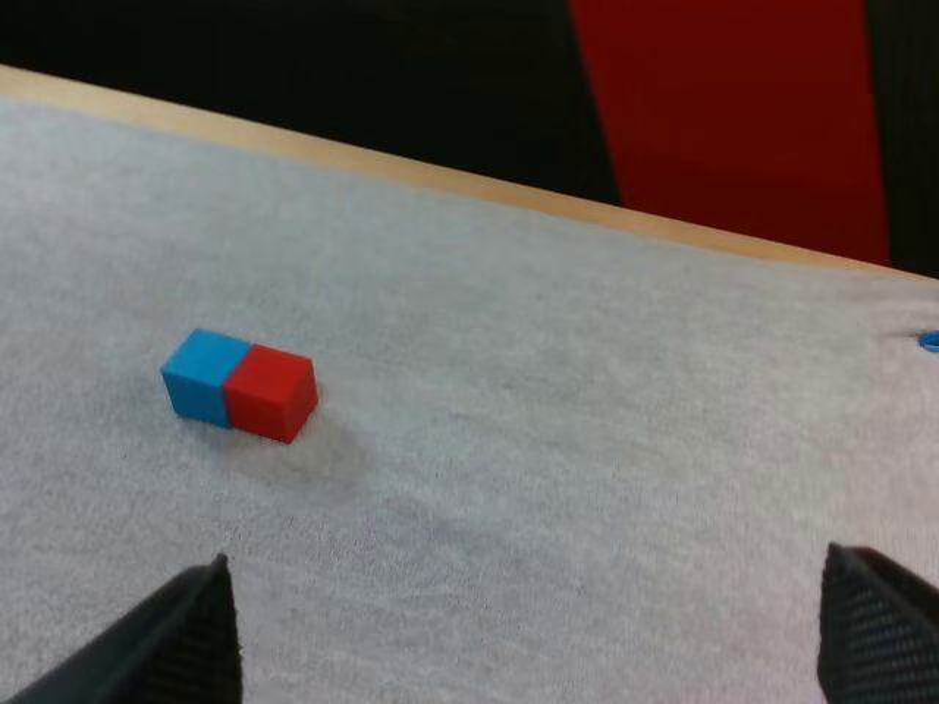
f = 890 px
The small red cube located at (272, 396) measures 5.8 centimeters across.
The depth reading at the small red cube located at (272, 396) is 51.1 centimeters.
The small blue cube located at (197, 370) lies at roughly 52.3 centimeters from the camera.
